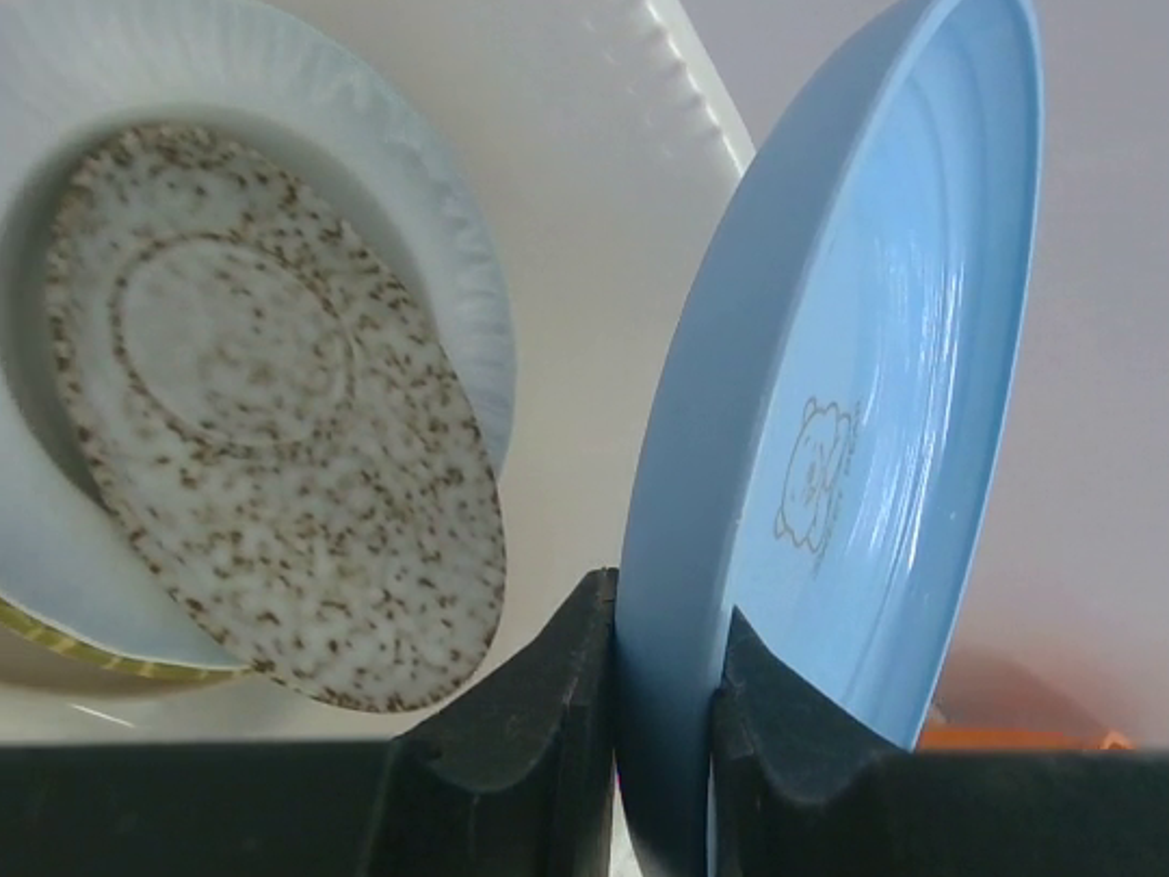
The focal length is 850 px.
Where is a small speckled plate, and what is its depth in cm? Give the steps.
Position in the image: (271, 412)
Edge pixels: (139, 126), (404, 710)
Size in the image = √((404 − 139)² + (710 − 126)²) = 641 px
True size ≈ 17.0 cm
Distance from the camera = focal length × true size ÷ size in the image = 850 × 17.0 ÷ 641 = 22.5 cm
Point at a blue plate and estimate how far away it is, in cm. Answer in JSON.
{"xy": [823, 440], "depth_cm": 19.3}
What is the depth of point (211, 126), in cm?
23.2
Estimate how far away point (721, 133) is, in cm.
27.3
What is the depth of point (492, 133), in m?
0.281
